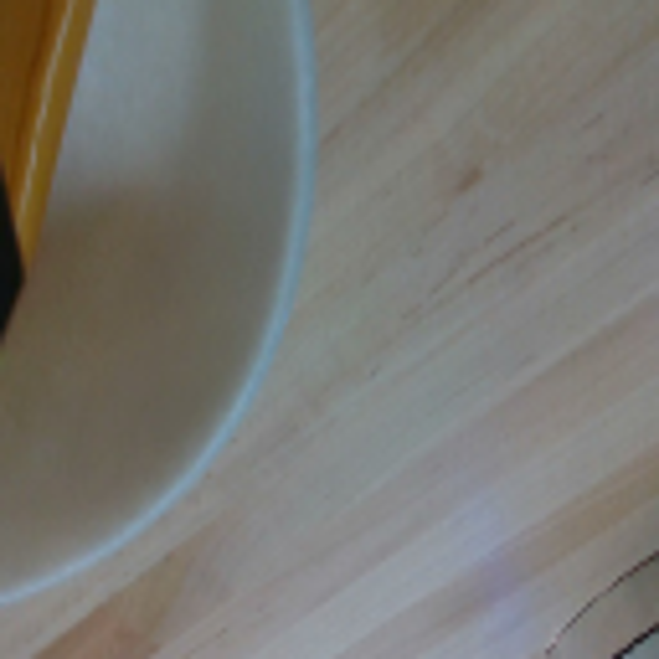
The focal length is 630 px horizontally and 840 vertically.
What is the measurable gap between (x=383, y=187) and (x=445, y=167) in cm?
1.5

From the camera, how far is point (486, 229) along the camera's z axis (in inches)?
6.12

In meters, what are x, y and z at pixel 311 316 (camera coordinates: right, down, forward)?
(-0.005, -0.002, 0.155)

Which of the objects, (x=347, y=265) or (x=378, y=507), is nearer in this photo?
(x=347, y=265)

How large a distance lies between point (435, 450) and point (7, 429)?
0.414 ft

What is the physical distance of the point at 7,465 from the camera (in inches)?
4.15

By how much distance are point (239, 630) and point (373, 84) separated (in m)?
0.15

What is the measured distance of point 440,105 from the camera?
0.13 meters

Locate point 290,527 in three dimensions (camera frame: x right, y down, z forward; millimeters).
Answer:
(-12, 47, 200)

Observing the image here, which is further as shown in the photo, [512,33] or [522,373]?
[522,373]

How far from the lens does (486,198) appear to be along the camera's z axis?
0.15 m

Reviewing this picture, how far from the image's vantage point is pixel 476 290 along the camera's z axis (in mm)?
166

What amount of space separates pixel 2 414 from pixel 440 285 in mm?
100

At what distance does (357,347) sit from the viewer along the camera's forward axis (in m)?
0.17

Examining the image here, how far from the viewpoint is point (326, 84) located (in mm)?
124

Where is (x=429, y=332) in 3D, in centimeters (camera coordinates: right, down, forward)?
(2.7, 0.1, 16.9)

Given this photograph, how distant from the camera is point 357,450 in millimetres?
188

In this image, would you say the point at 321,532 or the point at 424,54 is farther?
the point at 321,532

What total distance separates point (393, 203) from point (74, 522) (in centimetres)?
8.2

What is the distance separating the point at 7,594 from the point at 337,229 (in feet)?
0.27

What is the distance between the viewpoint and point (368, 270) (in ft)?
0.50
